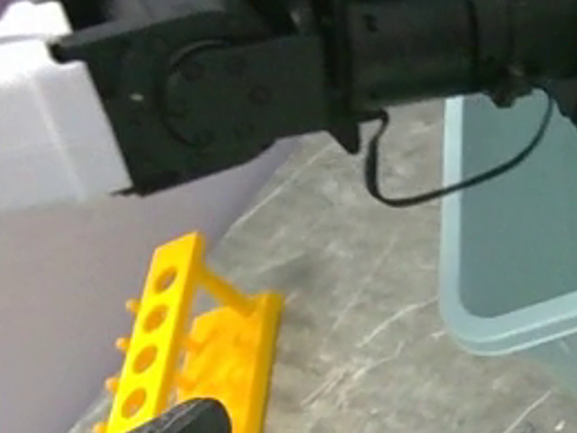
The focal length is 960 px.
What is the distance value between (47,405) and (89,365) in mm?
44

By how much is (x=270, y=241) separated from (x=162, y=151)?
45.8cm

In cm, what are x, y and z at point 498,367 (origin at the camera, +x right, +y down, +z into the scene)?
(12.4, 9.0, 55.8)

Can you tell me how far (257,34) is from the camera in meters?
0.330

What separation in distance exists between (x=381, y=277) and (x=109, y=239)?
0.247 metres

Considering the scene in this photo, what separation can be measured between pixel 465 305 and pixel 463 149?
9.4 cm

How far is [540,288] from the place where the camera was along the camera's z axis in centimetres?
45.0

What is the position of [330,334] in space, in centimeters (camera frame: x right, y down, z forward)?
(3.1, 8.2, 67.5)

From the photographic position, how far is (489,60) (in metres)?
0.357

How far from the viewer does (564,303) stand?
14.25 inches

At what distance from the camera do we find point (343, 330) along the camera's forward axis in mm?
670

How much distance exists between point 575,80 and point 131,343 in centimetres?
37.4

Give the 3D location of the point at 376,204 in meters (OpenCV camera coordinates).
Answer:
(0.068, -0.009, 0.728)

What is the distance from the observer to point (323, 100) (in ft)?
1.113

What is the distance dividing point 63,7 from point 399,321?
0.349 m

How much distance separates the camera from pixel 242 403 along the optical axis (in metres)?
0.674

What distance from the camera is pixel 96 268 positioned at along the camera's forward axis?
0.816 meters

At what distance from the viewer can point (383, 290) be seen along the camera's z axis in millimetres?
667
